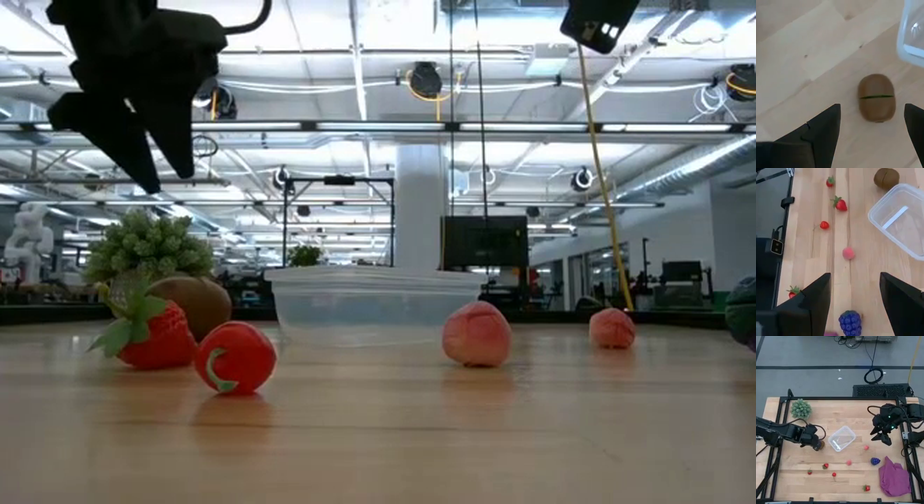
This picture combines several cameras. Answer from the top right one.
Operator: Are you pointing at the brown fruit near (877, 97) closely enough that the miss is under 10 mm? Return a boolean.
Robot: false
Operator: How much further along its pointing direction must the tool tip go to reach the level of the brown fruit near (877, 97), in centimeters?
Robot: 7.6
